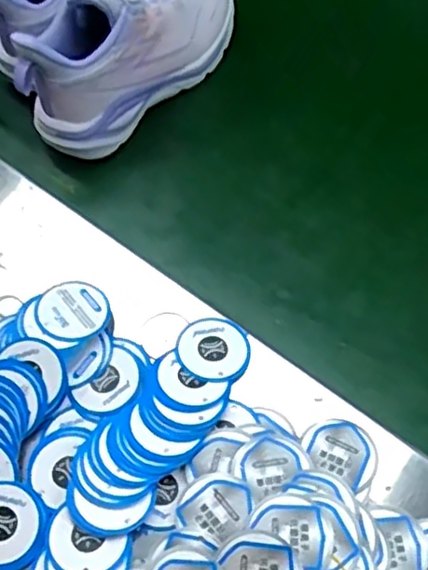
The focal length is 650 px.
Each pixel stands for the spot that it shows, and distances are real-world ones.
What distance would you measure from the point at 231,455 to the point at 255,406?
37 mm

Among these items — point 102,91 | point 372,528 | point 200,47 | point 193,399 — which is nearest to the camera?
point 372,528

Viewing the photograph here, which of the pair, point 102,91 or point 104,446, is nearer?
point 104,446

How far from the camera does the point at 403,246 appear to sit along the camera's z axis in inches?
19.29

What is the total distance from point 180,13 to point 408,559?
0.428 meters

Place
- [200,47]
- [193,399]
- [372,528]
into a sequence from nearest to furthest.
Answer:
[372,528]
[193,399]
[200,47]

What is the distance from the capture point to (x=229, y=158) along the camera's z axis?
0.529 meters

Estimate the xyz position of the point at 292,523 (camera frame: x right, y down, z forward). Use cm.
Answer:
(4.5, 13.5, 36.0)

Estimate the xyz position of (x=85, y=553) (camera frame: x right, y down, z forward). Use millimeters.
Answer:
(-73, 152, 357)

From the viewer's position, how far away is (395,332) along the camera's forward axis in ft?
1.511

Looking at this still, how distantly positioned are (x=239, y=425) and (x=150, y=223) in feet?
0.610

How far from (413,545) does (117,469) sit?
6.88 inches

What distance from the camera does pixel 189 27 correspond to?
54.4 cm

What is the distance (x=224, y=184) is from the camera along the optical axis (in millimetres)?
518

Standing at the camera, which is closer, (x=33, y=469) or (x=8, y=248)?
(x=33, y=469)

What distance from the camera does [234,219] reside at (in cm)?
50.6

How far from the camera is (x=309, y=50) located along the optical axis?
0.608 metres

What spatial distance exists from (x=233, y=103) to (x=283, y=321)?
0.662ft

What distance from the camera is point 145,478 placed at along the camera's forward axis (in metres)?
0.377

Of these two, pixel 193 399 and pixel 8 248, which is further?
pixel 8 248

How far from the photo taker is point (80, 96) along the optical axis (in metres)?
0.500

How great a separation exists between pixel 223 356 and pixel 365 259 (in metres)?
0.139

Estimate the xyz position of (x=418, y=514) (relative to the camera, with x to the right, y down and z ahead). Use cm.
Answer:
(12.0, 13.5, 37.4)
